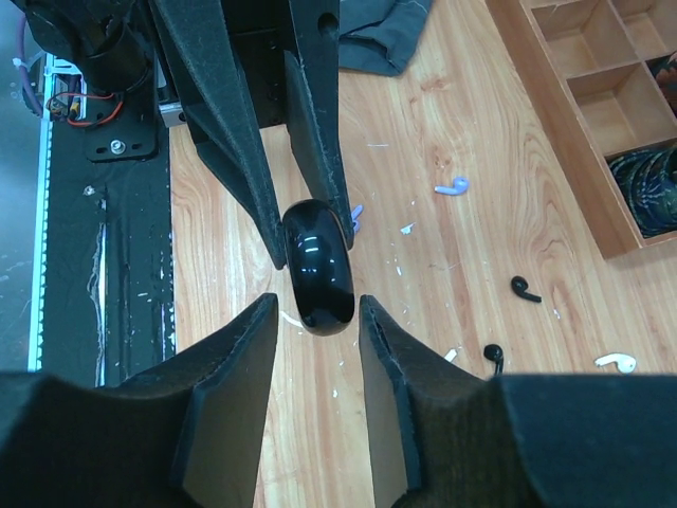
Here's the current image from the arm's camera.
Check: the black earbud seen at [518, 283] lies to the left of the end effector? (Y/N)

N

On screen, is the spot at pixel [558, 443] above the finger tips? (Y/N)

N

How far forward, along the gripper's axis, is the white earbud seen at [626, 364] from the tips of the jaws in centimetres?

7.8 cm

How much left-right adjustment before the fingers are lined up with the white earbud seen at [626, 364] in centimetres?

26.8 cm right

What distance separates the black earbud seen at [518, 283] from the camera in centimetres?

38.1 cm

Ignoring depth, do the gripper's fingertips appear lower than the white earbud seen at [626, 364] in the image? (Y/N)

N

